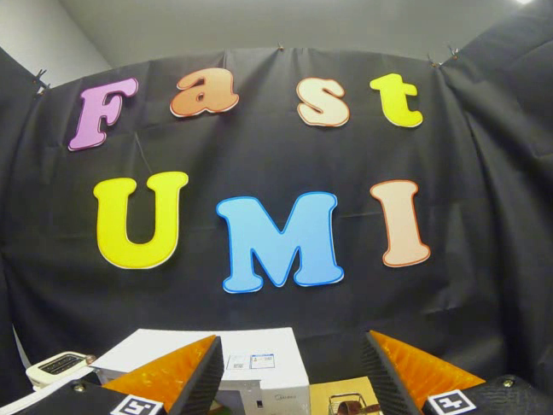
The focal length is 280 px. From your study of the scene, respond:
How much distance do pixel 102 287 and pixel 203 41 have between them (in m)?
2.001

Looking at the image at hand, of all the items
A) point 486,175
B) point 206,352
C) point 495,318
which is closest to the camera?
point 206,352

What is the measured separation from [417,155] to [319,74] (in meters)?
0.497

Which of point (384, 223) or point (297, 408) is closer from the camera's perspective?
point (297, 408)

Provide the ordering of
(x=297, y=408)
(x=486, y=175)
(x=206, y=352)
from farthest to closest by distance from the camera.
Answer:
(x=486, y=175) → (x=297, y=408) → (x=206, y=352)

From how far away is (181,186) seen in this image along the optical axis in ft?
2.426

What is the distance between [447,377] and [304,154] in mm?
802

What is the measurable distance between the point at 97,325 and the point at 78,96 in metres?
0.963

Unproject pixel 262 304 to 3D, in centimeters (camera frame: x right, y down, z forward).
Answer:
(-4.2, 31.0, 72.8)

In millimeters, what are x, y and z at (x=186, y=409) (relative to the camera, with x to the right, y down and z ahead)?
(-35, 85, 71)

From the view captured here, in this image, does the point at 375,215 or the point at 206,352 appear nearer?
the point at 206,352

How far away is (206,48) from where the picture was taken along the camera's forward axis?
173.8 cm

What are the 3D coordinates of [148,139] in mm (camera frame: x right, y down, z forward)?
(-401, -247, 771)

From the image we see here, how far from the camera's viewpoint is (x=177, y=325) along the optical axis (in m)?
0.672

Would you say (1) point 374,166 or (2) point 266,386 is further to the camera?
(1) point 374,166

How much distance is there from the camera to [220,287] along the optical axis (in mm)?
718

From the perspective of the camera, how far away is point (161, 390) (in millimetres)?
79

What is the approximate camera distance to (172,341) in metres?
0.519

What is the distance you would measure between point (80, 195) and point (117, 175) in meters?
0.156

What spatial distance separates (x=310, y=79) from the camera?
89.9 centimetres

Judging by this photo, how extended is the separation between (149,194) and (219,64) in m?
0.588

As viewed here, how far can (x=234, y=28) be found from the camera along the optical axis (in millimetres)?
1587

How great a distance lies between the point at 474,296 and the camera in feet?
2.284
